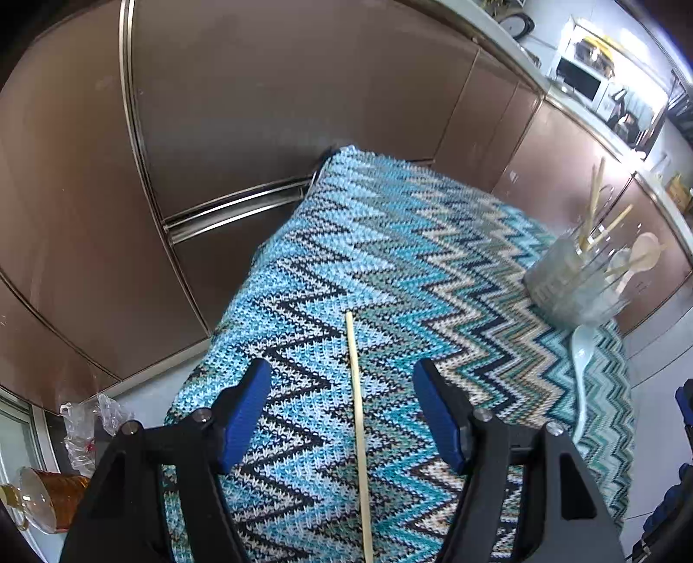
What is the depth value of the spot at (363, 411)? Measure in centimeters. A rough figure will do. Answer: That's 17 centimeters.
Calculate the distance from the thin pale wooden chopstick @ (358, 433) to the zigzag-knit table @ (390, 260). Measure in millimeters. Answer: My estimate is 165 millimeters.
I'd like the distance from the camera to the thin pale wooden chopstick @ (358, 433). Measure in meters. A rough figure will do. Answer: The camera is 0.16 meters from the thin pale wooden chopstick @ (358, 433).
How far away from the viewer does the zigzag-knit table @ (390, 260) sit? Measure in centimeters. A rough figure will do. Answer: That's 26 centimeters.
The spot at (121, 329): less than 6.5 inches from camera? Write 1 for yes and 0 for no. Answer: 0
